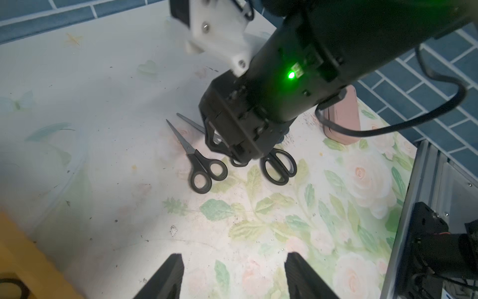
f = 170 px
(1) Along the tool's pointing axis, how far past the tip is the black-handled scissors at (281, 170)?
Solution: 18.9 cm
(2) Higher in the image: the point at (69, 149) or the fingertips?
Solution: the point at (69, 149)
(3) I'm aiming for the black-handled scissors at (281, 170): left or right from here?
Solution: right
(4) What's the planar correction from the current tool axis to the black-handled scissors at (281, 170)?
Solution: 8.3 cm right and 6.2 cm down
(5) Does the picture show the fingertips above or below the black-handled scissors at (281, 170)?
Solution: below
